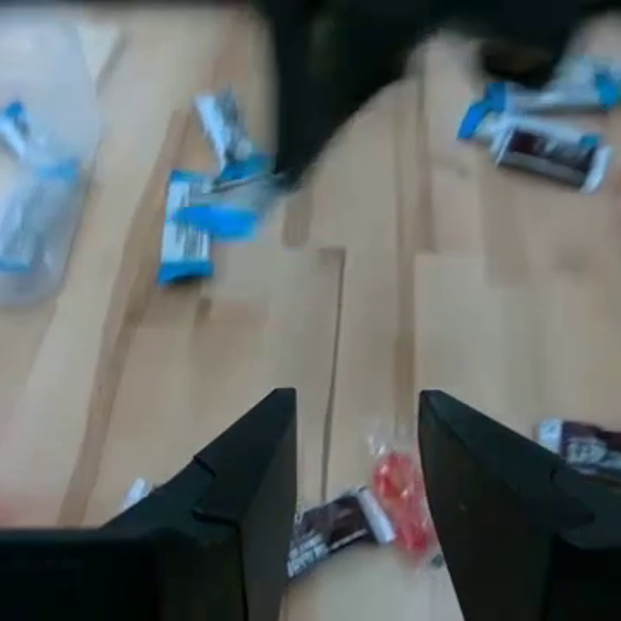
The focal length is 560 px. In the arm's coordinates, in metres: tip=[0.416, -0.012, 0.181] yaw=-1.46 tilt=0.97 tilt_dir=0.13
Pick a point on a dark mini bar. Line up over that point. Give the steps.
Dark mini bar: at (335, 516)
Spot straight below the gripper: (343, 583)
Gap right in the picture ~ -0.003 m
Gap up in the picture ~ 0.027 m
Picture right, in the arm's axes = (cos(yaw), sin(yaw)) = (cos(-1.46), sin(-1.46)) = (0.111, -0.994)
Picture up, in the arm's axes = (-sin(yaw), cos(yaw)) = (0.994, 0.111)
Move = gap right * picture right + gap up * picture up = -0.003 * (0.111, -0.994) + 0.027 * (0.994, 0.111) = (0.027, 0.006) m
Goal = tip + move = (0.416, -0.012) + (0.027, 0.006) = (0.443, -0.006) m
Length of the move = sqrt(0.027**2 + 0.006**2) = 0.028 m
Lined up already (within 0.02 m)? 0.028 >= 0.02, so no
